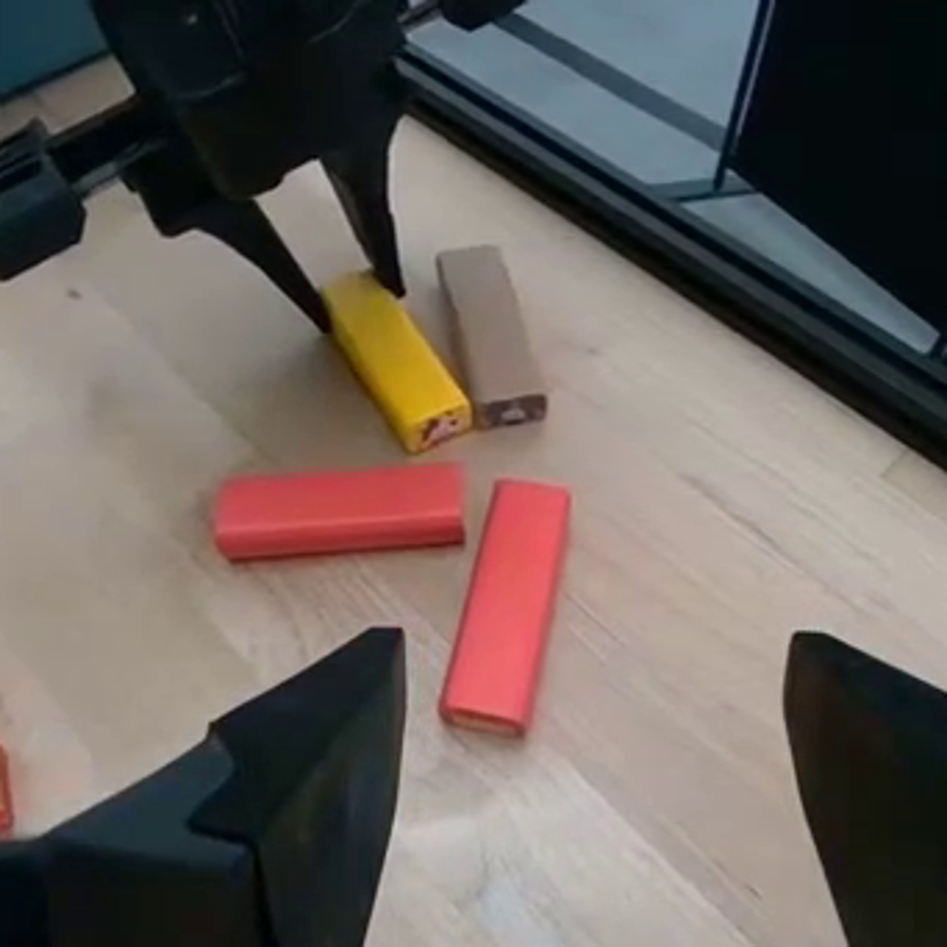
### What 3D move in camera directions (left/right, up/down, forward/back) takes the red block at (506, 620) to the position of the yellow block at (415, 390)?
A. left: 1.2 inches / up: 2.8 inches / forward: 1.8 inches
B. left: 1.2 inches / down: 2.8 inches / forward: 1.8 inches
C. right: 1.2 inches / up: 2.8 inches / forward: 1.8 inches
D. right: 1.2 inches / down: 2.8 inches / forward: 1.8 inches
A

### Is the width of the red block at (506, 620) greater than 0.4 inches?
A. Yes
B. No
A

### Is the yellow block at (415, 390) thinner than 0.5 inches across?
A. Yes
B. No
B

